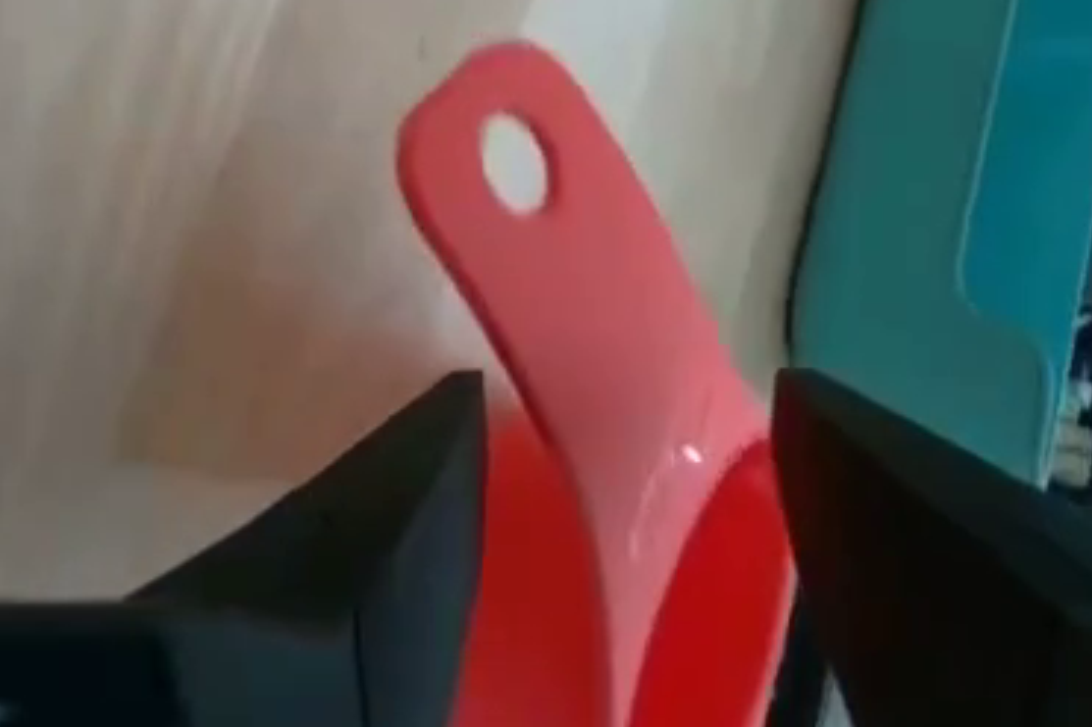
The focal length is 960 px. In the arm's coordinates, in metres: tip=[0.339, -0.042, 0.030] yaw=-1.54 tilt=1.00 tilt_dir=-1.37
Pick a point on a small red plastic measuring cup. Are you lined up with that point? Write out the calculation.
Small red plastic measuring cup: pixel (637, 560)
Where the gripper would land if it went straight down: (624, 404)
Error right in the image ≈ -0.003 m
Error up in the image ≈ -0.018 m
Image right, in the arm's axes = (cos(yaw), sin(yaw)) = (cos(-1.54), sin(-1.54)) = (0.031, -1.000)
Image up, in the arm's axes = (-sin(yaw), cos(yaw)) = (1.000, 0.031)
Move = error right × image right + error up × image up = -0.003 × (0.031, -1.000) + (-0.018) × (1.000, 0.031) = (-0.018, 0.002) m
New position = tip + move = (0.339, -0.042) + (-0.018, 0.002) = (0.321, -0.040) m
Distance to move = √((-0.018)² + 0.002²) = 0.018 m
Lined up (within 0.02 m)? 0.018 < 0.02, so yes
